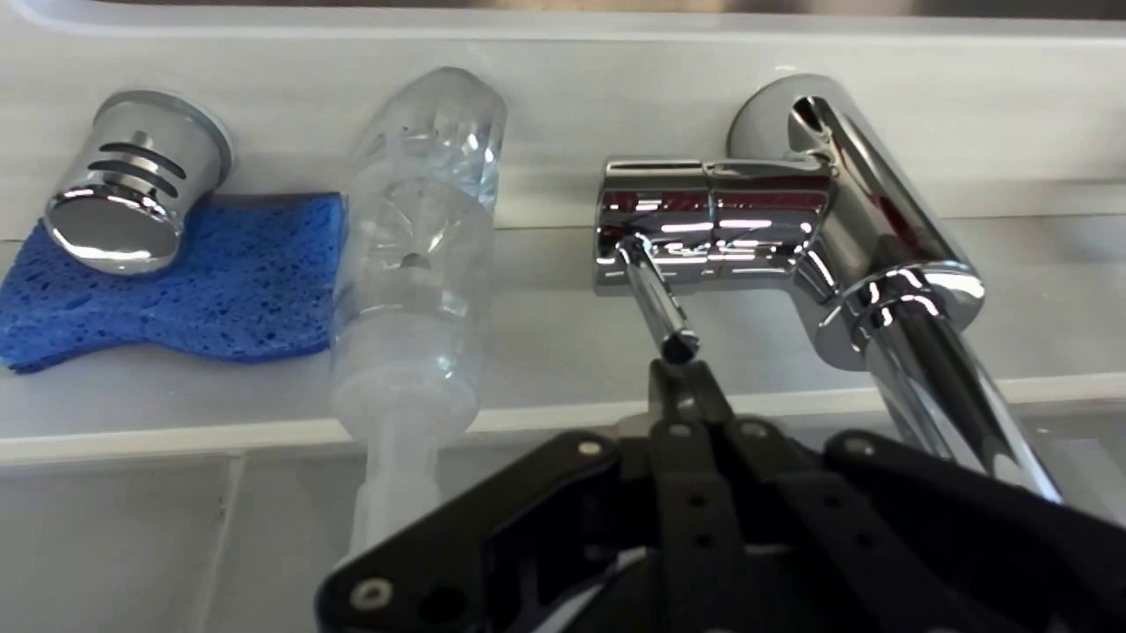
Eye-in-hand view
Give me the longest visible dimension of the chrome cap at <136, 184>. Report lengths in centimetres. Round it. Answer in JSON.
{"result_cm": 7}
